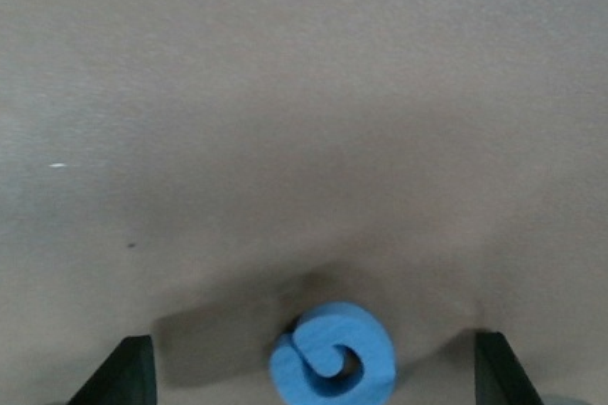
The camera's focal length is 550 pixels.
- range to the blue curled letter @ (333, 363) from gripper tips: 2.0 centimeters
